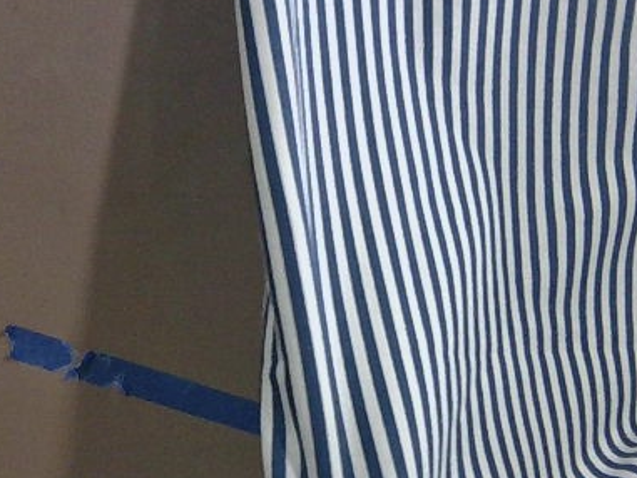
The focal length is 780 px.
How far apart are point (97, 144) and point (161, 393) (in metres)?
0.08

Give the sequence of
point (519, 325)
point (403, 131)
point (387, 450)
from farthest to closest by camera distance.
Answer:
point (519, 325) > point (403, 131) > point (387, 450)

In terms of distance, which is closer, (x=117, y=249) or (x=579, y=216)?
(x=117, y=249)

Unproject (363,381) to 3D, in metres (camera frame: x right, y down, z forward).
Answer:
(0.011, 0.035, 0.191)

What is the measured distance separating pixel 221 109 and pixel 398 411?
10.1 centimetres

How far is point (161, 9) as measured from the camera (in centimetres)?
22.4

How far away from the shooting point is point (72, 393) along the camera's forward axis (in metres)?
0.22

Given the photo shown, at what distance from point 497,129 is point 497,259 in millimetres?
39

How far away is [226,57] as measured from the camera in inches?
9.04

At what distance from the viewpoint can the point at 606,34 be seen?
0.24 metres

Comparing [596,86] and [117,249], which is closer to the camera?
[117,249]

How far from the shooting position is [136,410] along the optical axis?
22.8 cm

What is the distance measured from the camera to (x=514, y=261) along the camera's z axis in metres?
0.24

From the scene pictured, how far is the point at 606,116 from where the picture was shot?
248 millimetres

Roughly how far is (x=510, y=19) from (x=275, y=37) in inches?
3.51

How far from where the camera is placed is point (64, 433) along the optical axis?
225mm

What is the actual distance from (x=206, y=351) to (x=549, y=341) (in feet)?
0.35

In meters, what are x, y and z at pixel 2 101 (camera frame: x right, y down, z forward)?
(-0.089, -0.039, 0.217)

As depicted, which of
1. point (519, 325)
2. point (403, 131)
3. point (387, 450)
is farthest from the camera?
point (519, 325)

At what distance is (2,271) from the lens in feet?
0.72

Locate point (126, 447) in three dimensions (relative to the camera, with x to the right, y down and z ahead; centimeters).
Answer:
(-5.8, 6.3, 22.8)

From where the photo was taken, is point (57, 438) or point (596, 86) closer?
point (57, 438)
